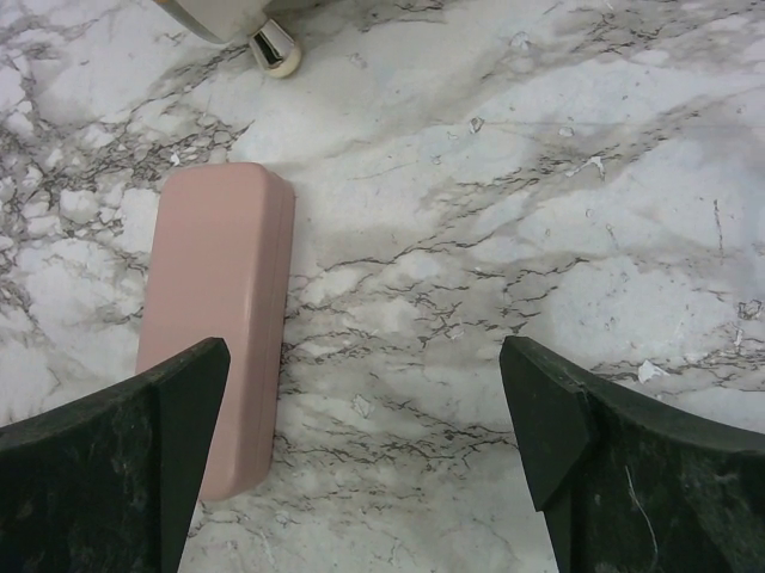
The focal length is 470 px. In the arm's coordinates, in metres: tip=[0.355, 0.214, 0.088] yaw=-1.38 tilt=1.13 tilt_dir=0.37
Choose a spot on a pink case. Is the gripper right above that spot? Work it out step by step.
Pink case: pixel (219, 269)
Going straight down, the gripper lands at: (424, 360)
Gap right in the image ≈ -0.092 m
Gap up in the image ≈ 0.044 m
Image right, in the arm's axes = (cos(yaw), sin(yaw)) = (cos(-1.38), sin(-1.38)) = (0.190, -0.982)
Image up, in the arm's axes = (-sin(yaw), cos(yaw)) = (0.982, 0.190)
Move = gap right * image right + gap up * image up = -0.092 * (0.190, -0.982) + 0.044 * (0.982, 0.190) = (0.026, 0.099) m
Target = tip + move = (0.355, 0.214) + (0.026, 0.099) = (0.381, 0.313) m
Length of the move = sqrt(0.026^2 + 0.099^2) = 0.102 m
Lined up (within 0.02 m)? 0.102 >= 0.02, so no
